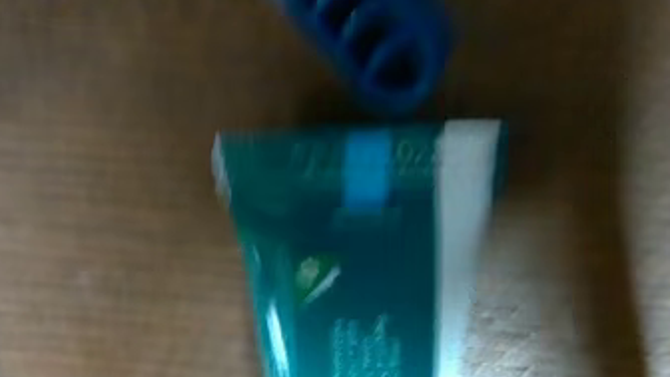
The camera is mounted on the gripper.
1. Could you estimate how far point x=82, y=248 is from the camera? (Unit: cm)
9.2 centimeters
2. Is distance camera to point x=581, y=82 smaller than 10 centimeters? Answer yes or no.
Yes
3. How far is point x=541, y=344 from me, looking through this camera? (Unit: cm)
9.7 centimeters
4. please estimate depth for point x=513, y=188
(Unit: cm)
8.9 centimeters
